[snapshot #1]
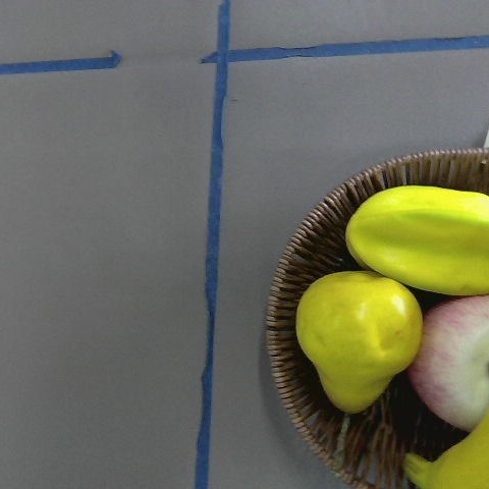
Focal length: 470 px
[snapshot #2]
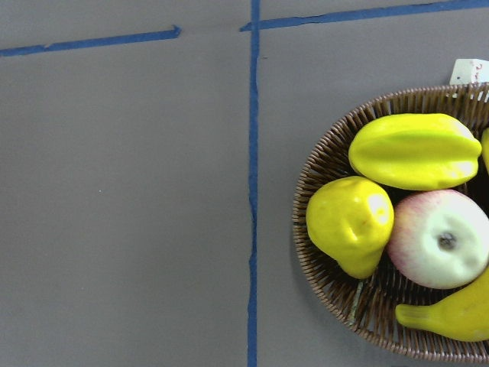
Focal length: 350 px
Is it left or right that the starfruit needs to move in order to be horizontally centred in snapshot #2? left
